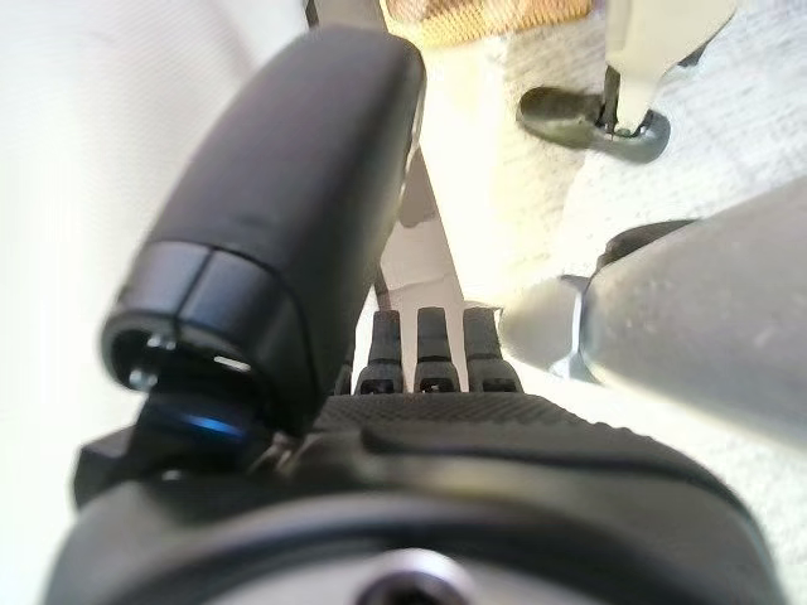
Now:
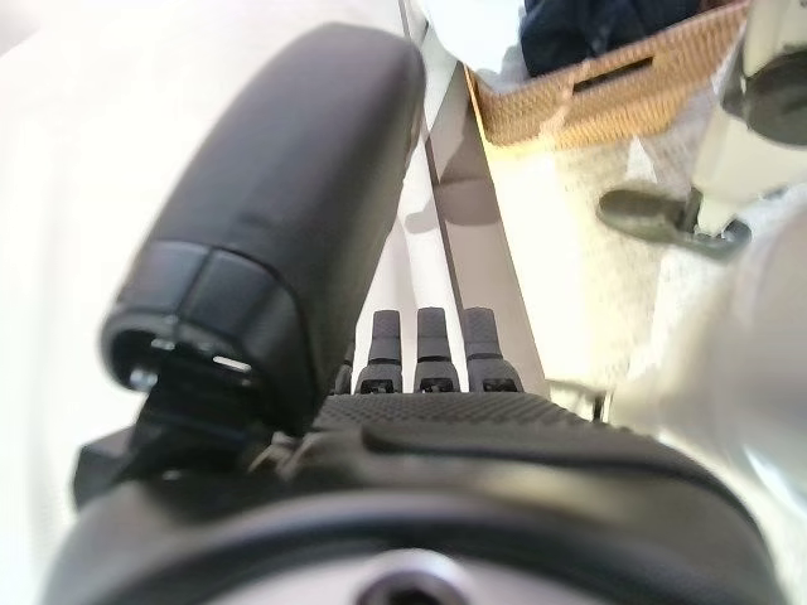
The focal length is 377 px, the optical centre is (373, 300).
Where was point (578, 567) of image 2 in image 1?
on the gripper
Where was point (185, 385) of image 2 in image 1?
on the gripper
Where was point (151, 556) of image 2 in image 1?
on the gripper
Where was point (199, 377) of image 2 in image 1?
on the gripper
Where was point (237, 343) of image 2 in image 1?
on the gripper
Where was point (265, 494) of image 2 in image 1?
on the gripper
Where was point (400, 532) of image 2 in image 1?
on the gripper
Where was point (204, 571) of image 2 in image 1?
on the gripper
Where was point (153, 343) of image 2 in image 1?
on the gripper
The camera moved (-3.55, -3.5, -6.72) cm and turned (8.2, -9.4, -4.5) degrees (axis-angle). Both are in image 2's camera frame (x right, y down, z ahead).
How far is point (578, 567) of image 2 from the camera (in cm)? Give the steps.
Match in image 1: it moves with the camera, so can't triangulate
Depth: about 4.7 cm
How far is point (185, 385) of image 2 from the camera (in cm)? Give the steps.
Match in image 1: it moves with the camera, so can't triangulate
Depth: about 5.3 cm
